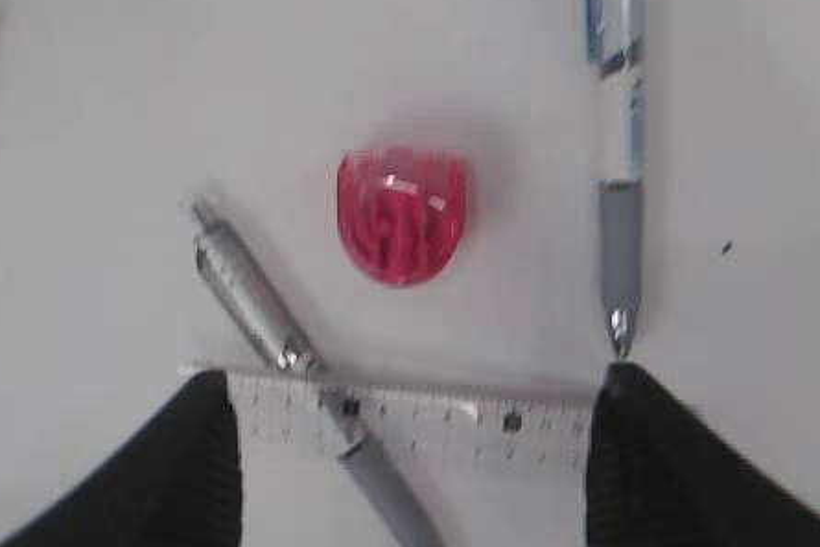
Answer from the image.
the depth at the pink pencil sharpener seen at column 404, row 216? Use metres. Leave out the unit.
0.259
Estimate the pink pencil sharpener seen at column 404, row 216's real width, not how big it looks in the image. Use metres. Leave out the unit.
0.037
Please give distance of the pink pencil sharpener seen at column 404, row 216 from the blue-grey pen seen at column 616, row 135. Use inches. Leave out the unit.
2.5
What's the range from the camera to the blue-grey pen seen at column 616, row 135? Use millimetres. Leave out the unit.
252
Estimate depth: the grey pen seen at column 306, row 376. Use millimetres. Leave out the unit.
284
